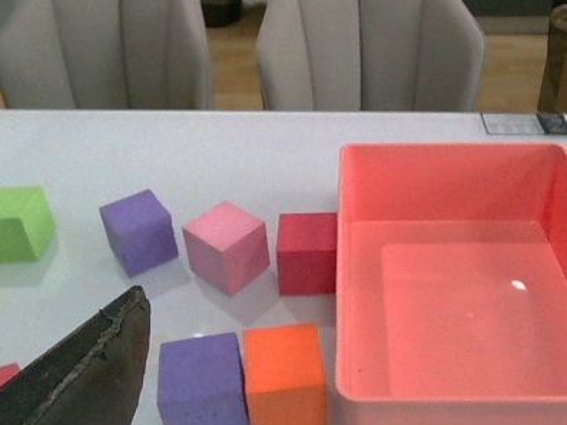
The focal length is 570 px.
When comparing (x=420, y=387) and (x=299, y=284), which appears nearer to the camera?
(x=420, y=387)

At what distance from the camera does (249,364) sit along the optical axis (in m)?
0.44

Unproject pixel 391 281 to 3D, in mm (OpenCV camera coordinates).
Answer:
(112, 71, 586)

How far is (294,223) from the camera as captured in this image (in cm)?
58.6

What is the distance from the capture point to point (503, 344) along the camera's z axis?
50.8cm

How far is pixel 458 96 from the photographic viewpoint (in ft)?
3.77

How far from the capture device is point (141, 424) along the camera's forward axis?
478 mm

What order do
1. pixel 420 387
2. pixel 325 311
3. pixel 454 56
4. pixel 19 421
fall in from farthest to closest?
pixel 454 56 → pixel 325 311 → pixel 420 387 → pixel 19 421

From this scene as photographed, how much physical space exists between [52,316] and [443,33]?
88.7 centimetres

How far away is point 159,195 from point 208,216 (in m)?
0.17

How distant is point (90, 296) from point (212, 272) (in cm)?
12.7

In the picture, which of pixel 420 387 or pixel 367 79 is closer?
pixel 420 387

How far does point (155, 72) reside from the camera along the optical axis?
4.058ft

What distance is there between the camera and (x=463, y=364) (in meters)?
0.49

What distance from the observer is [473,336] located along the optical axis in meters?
0.52

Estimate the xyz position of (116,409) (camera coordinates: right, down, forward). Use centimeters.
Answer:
(-2.5, 3.0, 9.1)

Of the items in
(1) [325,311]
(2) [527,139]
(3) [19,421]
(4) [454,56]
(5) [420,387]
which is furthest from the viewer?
(4) [454,56]

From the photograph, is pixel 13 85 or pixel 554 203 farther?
pixel 13 85

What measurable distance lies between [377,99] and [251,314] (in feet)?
2.53

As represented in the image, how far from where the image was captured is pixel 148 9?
1.18 metres

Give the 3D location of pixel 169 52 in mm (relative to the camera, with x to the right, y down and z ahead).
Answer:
(-232, -330, 1182)

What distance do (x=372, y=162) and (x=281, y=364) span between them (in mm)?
272

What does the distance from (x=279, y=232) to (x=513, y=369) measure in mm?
251
